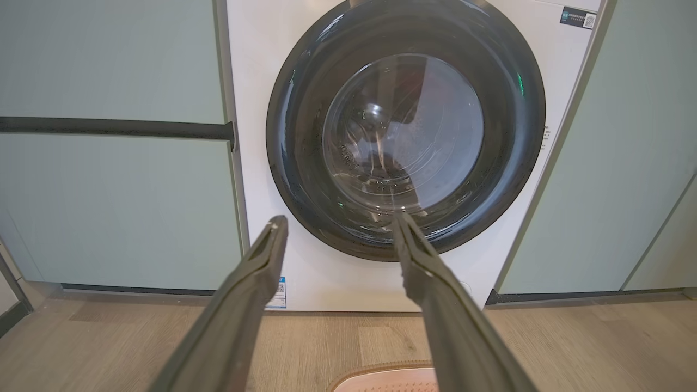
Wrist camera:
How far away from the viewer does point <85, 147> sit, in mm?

475

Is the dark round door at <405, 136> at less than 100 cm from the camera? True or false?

True.

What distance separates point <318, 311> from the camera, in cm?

71.9

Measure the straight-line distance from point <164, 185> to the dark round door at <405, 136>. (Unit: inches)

19.0

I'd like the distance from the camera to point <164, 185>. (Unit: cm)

51.8

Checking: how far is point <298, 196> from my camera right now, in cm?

50.6

